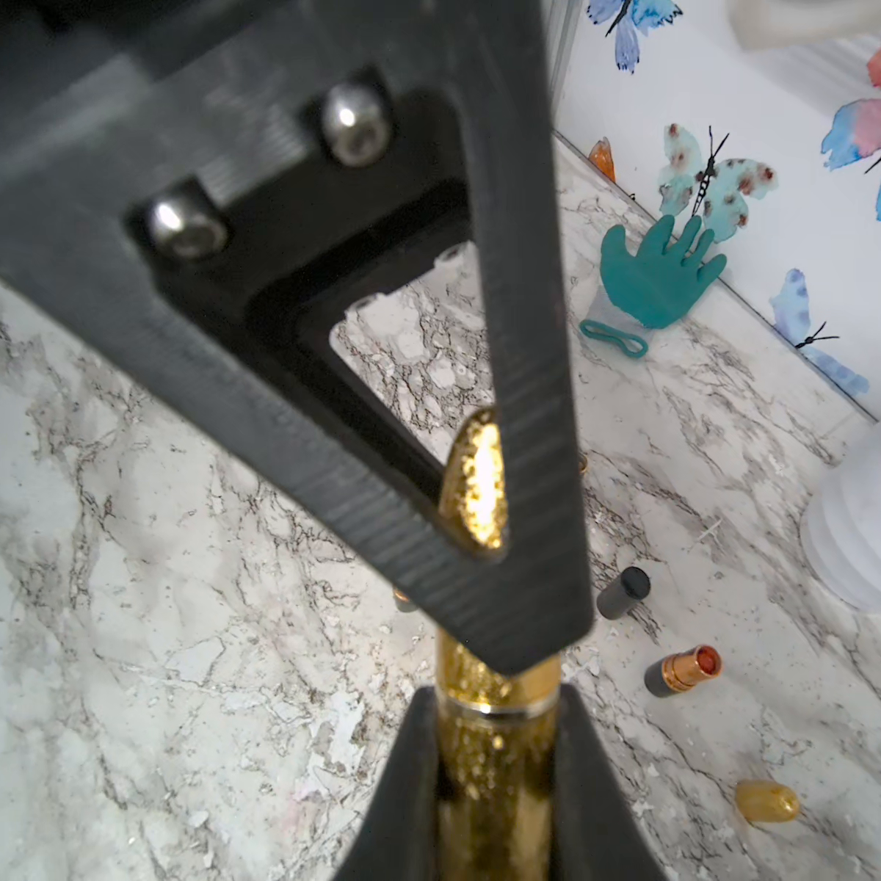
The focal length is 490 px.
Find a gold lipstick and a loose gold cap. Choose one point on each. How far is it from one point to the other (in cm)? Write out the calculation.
Gold lipstick: pixel (490, 800), depth: about 7.2 cm
Loose gold cap: pixel (766, 802), depth: about 27.5 cm
Difference across the image: about 21.2 cm
Depth difference = 27.5 - 7.2 = 20.3 cm
Total distance = sqrt(difference across the image^2 + depth difference^2) = sqrt(21.2^2 + 20.3^2) = 29.4 cm
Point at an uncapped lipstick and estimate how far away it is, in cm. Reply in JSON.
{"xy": [682, 672], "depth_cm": 28.0}
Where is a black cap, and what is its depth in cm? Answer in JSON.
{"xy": [623, 592], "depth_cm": 30.8}
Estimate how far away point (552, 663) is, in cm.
7.5
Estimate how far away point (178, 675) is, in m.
0.28
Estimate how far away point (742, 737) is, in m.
0.31
